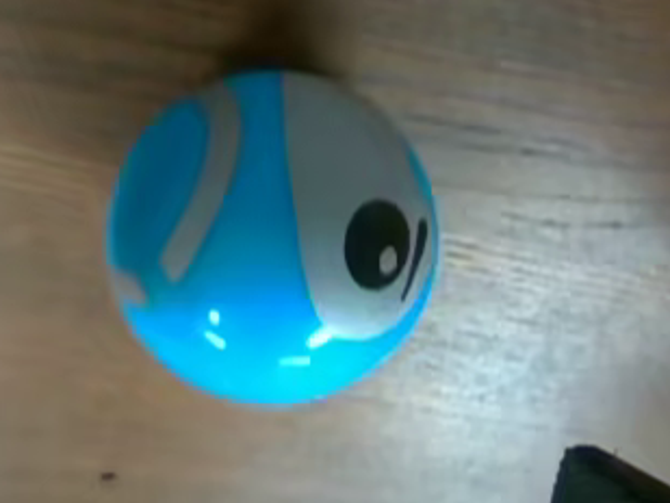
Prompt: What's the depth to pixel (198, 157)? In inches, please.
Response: Approx. 4.3in.

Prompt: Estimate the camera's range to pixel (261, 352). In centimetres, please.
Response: Approx. 11.2cm.

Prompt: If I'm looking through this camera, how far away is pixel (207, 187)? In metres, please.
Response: Approx. 0.107m.

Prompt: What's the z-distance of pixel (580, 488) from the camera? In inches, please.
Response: Approx. 3.8in.

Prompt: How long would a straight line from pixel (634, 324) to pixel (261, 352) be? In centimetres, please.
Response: Approx. 12.5cm.

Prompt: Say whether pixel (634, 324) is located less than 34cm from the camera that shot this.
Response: Yep.

